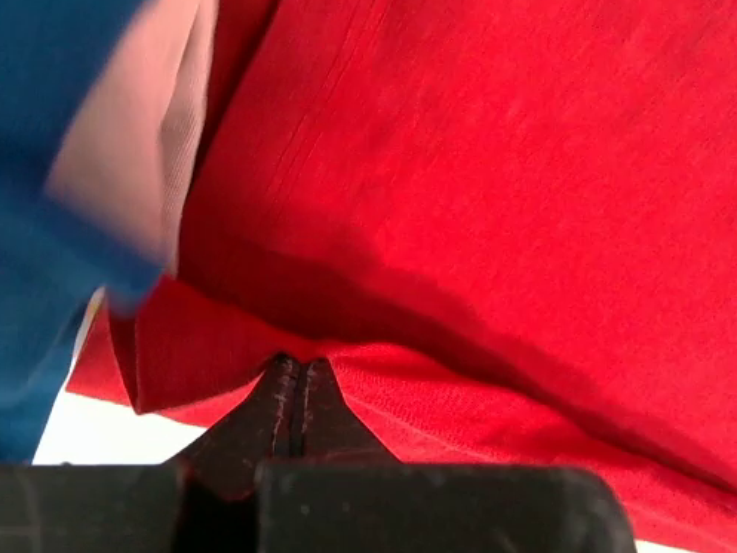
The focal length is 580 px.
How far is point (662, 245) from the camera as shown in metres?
0.18

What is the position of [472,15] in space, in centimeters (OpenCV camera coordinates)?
(2.3, -5.9, 13.6)

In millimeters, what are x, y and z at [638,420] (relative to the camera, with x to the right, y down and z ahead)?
(108, 58, 239)

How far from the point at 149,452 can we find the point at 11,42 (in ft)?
0.65

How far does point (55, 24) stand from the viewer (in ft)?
0.20

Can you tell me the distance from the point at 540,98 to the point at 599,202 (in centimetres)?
3.9

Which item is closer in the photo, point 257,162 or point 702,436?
point 257,162

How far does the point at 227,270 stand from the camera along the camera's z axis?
175 millimetres

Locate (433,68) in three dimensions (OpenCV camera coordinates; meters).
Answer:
(0.015, -0.050, 0.143)

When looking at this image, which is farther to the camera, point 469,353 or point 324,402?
point 469,353

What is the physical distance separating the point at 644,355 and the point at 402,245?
10.5 cm

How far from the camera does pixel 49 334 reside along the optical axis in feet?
0.30

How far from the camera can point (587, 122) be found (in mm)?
156

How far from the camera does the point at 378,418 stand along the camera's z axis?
0.19 meters

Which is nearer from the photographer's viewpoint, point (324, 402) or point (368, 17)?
point (324, 402)

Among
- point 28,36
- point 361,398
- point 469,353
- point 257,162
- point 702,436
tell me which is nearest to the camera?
point 28,36

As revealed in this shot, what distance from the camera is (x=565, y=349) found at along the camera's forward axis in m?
0.21

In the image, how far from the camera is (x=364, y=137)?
15.2 centimetres

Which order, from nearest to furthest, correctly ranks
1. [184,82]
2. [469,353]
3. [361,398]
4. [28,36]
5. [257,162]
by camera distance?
[28,36] < [184,82] < [257,162] < [361,398] < [469,353]

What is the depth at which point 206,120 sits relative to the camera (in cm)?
14.6

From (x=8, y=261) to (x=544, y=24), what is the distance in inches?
4.83

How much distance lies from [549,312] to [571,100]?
73mm

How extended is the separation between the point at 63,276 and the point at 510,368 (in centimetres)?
16.7
